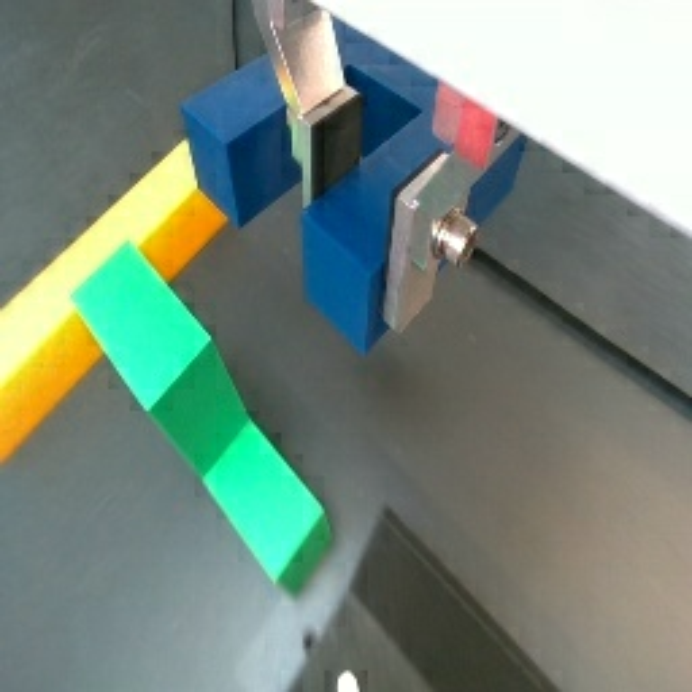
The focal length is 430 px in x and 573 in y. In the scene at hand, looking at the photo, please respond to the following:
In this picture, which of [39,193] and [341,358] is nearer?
[341,358]

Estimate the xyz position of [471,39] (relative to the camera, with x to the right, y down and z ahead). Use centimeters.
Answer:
(2.1, -3.6, 6.5)

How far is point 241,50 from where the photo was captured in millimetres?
369

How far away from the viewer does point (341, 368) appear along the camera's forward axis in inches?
10.33

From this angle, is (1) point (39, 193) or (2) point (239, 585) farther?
(1) point (39, 193)

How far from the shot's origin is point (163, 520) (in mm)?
234

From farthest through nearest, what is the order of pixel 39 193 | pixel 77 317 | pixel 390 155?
1. pixel 39 193
2. pixel 77 317
3. pixel 390 155

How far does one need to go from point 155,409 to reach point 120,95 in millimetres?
257

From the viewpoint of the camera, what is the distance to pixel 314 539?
7.64 inches

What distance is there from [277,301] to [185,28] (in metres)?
0.201

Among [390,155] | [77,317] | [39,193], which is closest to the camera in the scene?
[390,155]

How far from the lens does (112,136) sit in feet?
1.056

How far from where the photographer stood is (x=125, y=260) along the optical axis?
6.96 inches

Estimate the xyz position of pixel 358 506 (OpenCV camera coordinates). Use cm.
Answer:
(1.1, 6.4, 22.9)

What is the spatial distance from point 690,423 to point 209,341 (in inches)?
10.05

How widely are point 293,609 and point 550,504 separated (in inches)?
5.48

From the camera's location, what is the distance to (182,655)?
0.680 feet

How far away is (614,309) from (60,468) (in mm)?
334

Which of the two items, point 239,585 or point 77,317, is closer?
point 239,585

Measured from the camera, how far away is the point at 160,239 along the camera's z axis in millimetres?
280

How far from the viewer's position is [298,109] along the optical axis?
14.3 cm

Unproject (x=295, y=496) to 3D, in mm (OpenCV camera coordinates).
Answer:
(-19, 49, 188)

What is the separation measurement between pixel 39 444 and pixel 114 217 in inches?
4.61
